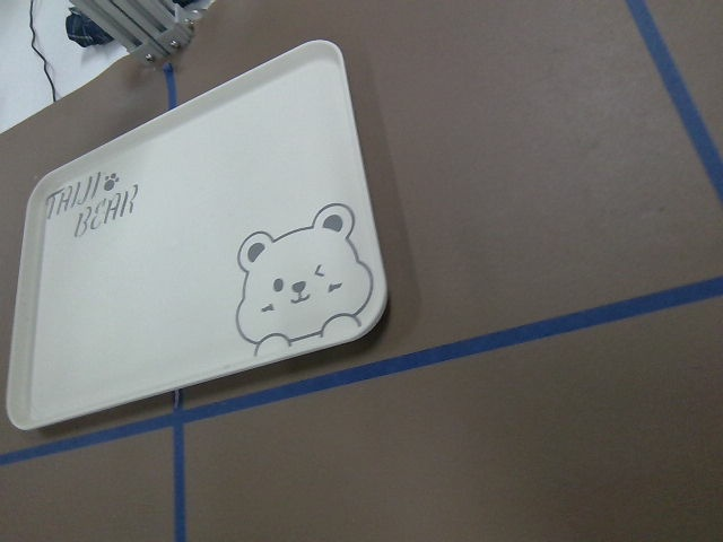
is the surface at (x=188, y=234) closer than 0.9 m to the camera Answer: Yes.
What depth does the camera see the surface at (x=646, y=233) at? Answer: 0.299 m.
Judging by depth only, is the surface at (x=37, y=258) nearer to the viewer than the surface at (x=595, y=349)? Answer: No.
